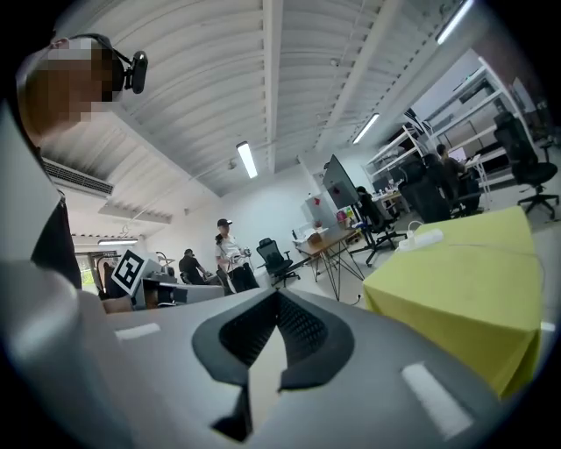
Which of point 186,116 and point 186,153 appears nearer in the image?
point 186,116

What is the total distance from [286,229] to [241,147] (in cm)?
225.6

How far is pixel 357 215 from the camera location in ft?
7.157

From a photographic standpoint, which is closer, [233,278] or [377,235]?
[233,278]

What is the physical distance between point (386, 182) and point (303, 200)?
7.665 ft

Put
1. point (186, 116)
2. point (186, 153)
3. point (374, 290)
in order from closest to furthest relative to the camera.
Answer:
point (374, 290)
point (186, 116)
point (186, 153)

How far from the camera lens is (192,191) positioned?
2881mm

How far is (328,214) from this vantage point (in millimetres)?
3025

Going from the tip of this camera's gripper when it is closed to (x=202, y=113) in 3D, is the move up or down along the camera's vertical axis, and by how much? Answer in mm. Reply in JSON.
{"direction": "up", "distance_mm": 1496}

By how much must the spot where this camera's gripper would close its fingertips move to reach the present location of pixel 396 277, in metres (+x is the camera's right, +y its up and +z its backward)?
(0.455, -0.155, -0.280)

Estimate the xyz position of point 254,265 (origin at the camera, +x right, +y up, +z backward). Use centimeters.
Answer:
(-65.3, -110.1, -333.8)

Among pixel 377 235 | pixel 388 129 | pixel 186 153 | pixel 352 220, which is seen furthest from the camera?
pixel 388 129

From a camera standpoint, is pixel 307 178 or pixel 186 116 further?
pixel 307 178

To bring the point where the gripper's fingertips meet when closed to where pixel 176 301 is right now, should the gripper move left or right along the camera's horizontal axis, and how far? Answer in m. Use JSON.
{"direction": "left", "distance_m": 0.143}

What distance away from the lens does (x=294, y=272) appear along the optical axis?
3.085m

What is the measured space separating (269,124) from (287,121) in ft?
1.740

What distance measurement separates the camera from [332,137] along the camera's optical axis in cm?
328.2

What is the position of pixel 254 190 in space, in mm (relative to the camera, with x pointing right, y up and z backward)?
(-691, 903, -3565)

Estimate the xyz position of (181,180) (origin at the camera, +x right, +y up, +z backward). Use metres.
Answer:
(-2.004, 0.885, -2.281)

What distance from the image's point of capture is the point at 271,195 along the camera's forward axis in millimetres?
3565

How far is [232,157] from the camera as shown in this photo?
7.392 feet

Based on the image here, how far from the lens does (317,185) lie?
137.28 inches

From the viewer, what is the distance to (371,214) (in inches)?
76.98

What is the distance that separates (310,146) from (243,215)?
2740 mm

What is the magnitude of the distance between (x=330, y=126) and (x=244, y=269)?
136.51 inches

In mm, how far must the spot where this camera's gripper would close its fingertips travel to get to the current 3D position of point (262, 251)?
2977

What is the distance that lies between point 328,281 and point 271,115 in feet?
9.041
